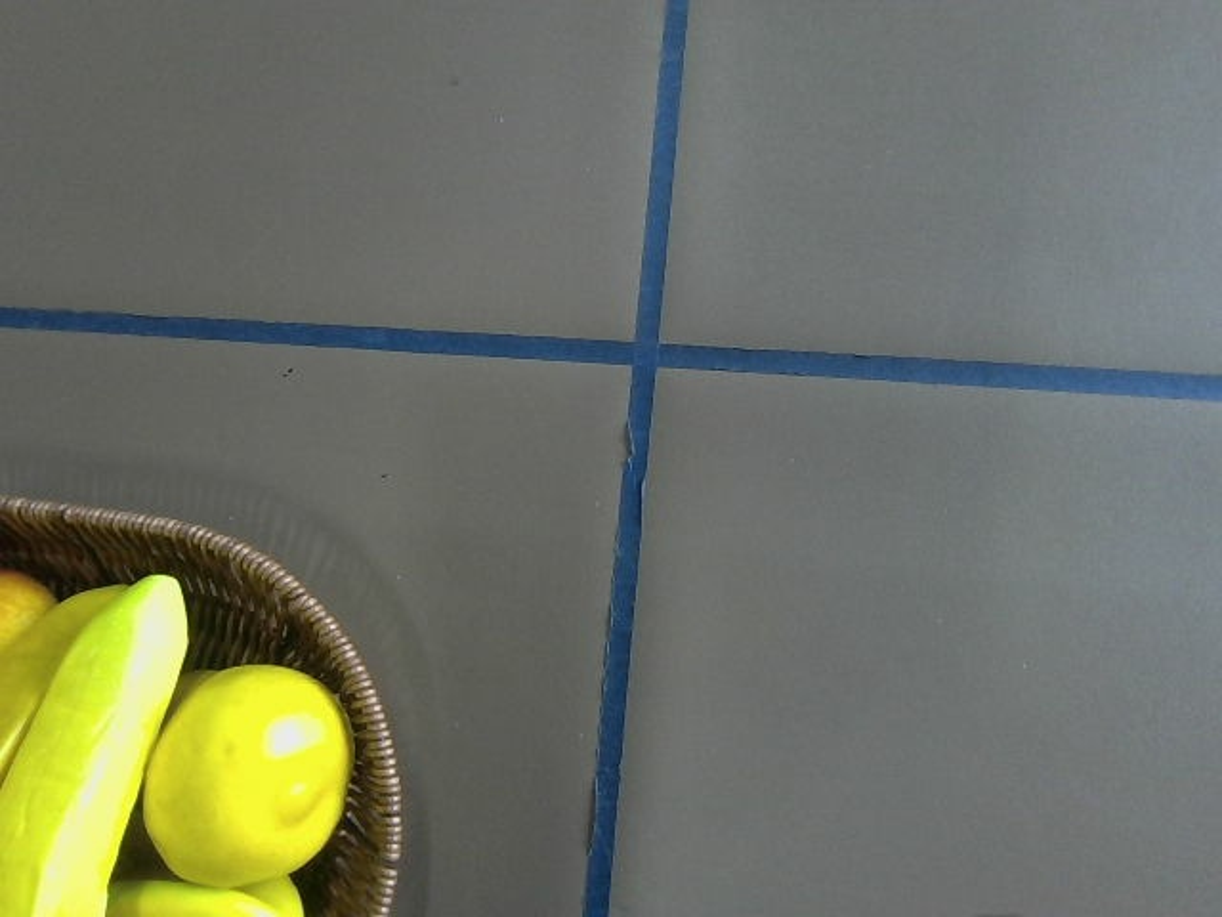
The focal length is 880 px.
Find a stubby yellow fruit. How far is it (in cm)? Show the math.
Position in the image: (249, 772)
Edge pixels: (151, 757), (343, 795)
Apparent span = sqrt((343 - 151)^2 + (795 - 757)^2) = 196 px
True span: about 6.8 cm
Distance from the camera = focal length * true span / apparent span = 880 * 6.8 / 196 = 30.5 cm
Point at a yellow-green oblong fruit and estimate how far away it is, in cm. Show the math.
Position in the image: (69, 788)
Edge pixels: (29, 728), (144, 764)
Apparent span = sqrt((144 - 29)^2 + (764 - 728)^2) = 121 px
True span: about 3.9 cm
Distance from the camera = focal length * true span / apparent span = 880 * 3.9 / 121 = 28.4 cm
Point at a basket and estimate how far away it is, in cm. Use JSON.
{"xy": [252, 612], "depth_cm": 37.0}
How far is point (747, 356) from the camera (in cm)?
36.8
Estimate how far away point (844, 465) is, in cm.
35.8
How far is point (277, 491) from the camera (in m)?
0.389
